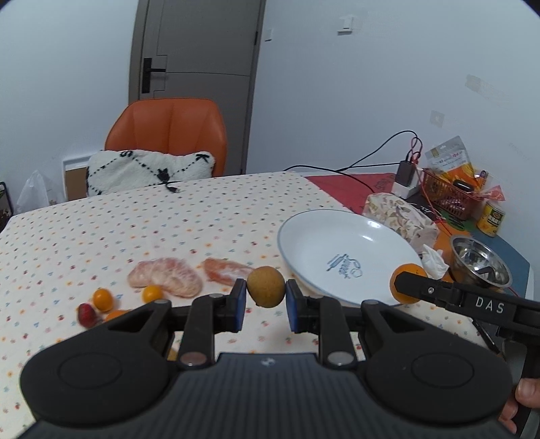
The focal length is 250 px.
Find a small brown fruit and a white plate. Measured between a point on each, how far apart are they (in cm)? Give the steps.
Small brown fruit: at (265, 281), depth ≈ 14.6 cm
White plate: at (347, 256), depth ≈ 35.3 cm
Offset in the image plane ≈ 11.9 cm
Depth offset = 35.3 - 14.6 = 20.7 cm
Distance = √(offset in the image plane² + depth offset²) = √(11.9² + 20.7²) = 23.9 cm
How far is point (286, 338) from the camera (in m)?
0.233
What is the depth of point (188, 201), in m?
0.455
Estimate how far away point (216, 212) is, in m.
0.429
